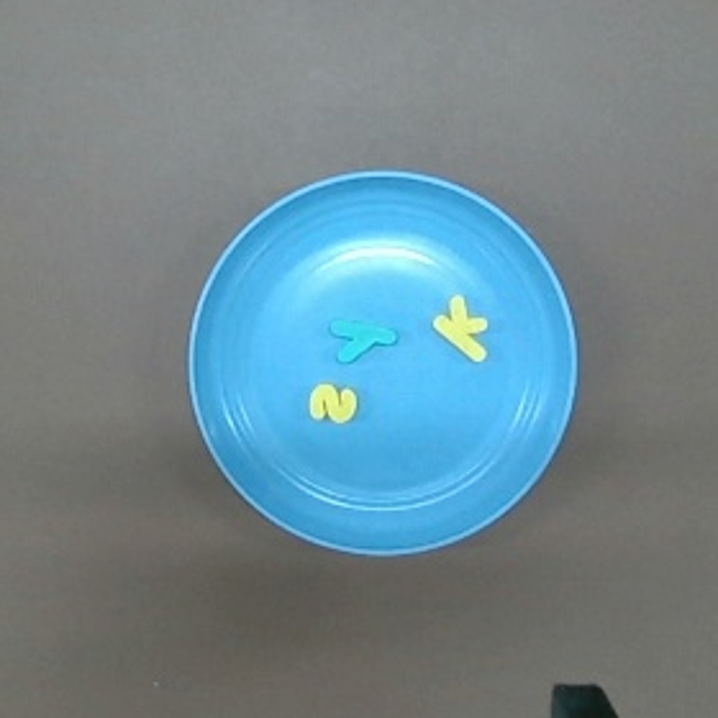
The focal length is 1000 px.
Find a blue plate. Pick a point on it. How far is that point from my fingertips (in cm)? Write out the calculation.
Where the fingertips would meet: pixel (261, 707), depth ≈ 16.4 cm
Blue plate: pixel (380, 334), depth ≈ 52.2 cm
Ahead = object depth - fingertip depth = 52.2 - 16.4 = 35.8 cm
Right of the fingertips ≈ 4.0 cm
Down from the fingertips ≈ -6.1 cm
Distance = √(ahead² + right² + down²) = √(35.8² + 4.0² + (-6.1)²) = 36.5 cm
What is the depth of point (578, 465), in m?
0.535
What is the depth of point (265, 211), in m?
0.527
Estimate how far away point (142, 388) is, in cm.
53.7
